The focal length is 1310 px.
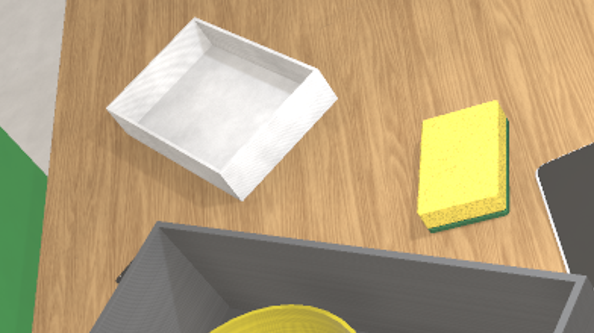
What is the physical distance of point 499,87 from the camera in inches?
45.16

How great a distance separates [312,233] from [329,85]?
18.5 cm

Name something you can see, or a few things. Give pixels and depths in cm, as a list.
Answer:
- tray (221,106): 131.9 cm

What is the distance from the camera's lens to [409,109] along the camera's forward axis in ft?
3.884

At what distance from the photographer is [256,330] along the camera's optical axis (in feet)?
3.308

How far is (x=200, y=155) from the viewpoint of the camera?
1.284 metres

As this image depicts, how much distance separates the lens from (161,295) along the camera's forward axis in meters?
1.058

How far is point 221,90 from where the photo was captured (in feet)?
4.390

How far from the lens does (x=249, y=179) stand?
1.210m

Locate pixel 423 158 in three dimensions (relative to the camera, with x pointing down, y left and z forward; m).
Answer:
(-0.007, -0.105, 1.091)

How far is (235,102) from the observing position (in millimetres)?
1313

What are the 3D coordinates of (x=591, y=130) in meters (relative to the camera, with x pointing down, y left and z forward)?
(-0.028, -0.236, 1.061)
